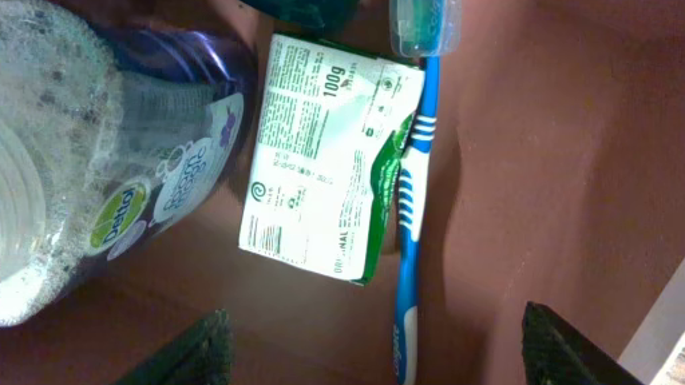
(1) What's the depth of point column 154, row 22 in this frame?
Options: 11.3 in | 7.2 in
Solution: 7.2 in
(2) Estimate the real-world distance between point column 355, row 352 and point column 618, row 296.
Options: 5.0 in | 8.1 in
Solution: 5.0 in
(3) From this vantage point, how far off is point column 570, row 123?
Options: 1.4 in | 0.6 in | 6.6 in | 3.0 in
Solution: 6.6 in
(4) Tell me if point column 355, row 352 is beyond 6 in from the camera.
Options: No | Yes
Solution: Yes
